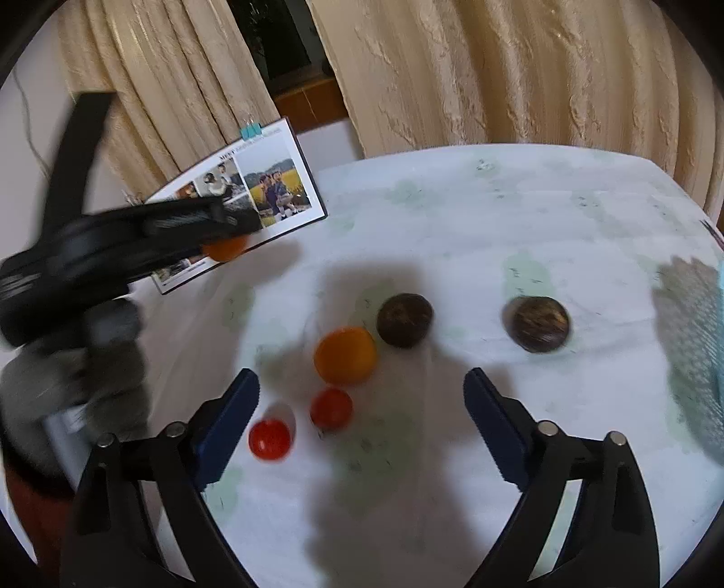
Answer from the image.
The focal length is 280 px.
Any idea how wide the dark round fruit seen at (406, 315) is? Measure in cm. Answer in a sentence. The real width of the dark round fruit seen at (406, 315) is roughly 4 centimetres.
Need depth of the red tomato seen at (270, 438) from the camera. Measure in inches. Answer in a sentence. In camera coordinates, the red tomato seen at (270, 438) has a depth of 6 inches.
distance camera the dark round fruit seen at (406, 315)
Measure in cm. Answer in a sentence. Seen from the camera, the dark round fruit seen at (406, 315) lies at a depth of 18 centimetres.
